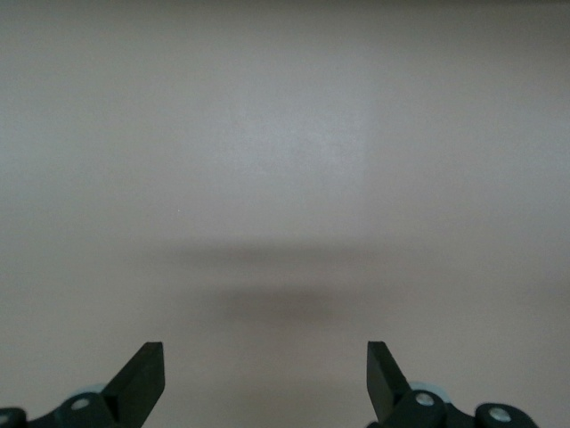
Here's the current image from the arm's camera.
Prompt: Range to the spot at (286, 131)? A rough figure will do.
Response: around 51 centimetres

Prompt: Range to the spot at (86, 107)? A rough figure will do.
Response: around 50 centimetres

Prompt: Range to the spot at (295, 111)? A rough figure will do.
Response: around 50 centimetres

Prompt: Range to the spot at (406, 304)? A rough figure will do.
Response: around 53 centimetres

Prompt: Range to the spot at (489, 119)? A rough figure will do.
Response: around 51 centimetres

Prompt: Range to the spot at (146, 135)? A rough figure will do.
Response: around 50 centimetres

